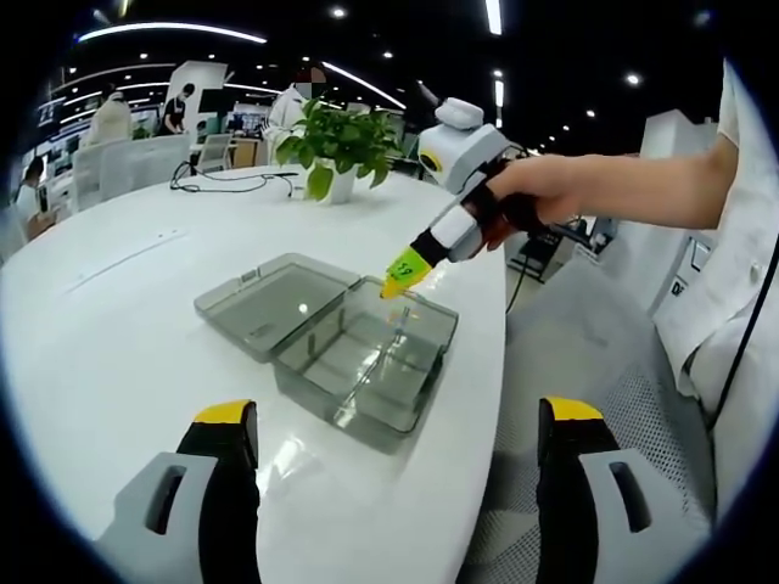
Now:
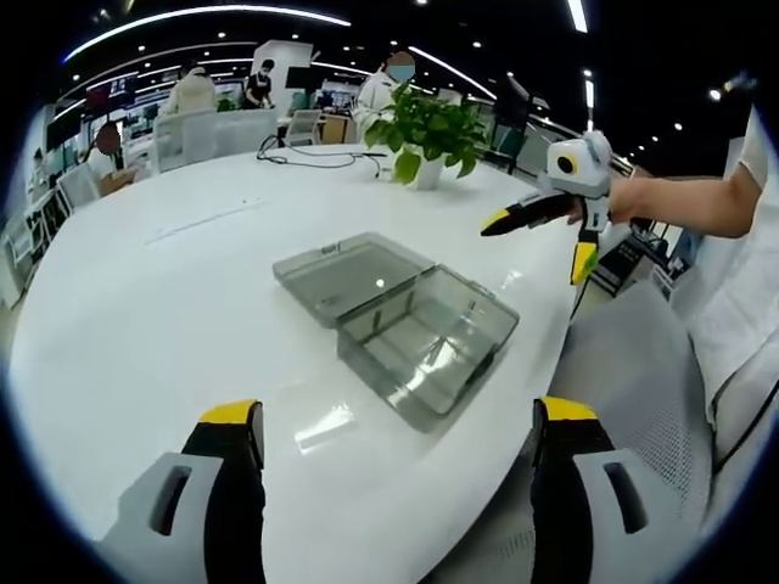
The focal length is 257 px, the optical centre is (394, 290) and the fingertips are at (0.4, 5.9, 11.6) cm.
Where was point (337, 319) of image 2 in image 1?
[270, 351]
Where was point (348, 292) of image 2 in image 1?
[277, 320]
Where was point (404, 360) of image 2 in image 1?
[349, 382]
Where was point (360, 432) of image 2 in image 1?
[321, 465]
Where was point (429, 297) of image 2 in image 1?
[360, 311]
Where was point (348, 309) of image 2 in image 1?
[280, 338]
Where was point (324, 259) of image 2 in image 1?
[246, 288]
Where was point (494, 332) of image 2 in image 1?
[435, 336]
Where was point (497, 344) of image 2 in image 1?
[443, 346]
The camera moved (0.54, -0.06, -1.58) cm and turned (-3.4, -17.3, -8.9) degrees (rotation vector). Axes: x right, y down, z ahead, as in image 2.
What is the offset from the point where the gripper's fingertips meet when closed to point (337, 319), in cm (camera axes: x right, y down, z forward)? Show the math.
Match in image 1: (270, 351)
Lens distortion: too large to triangulate
Estimated depth ~ 21.1 cm
Right of the camera = (x - centre x) * depth / focal length = (337 - 394) * 21.1 / 257 = -4.7 cm
Down from the camera = (y - centre y) * depth / focal length = (319 - 290) * 21.1 / 257 = 2.4 cm
From the fingertips = (right, down, depth) - fingertips = (-4.7, 2.4, 21.1) - (0.4, 5.9, 11.6) = (-5.1, -3.5, 9.5) cm
Between the fingers? no
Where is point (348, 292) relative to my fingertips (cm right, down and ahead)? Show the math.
Match in image 1: (277, 320)
Lens distortion: too large to triangulate
Estimated depth ~ 26.3 cm
Right of the camera = (x - centre x) * depth / focal length = (348 - 394) * 26.3 / 257 = -4.7 cm
Down from the camera = (y - centre y) * depth / focal length = (292 - 290) * 26.3 / 257 = 0.2 cm
From the fingertips = (right, down, depth) - fingertips = (-4.7, 0.2, 26.3) - (0.4, 5.9, 11.6) = (-5.1, -5.7, 14.7) cm
Between the fingers? no
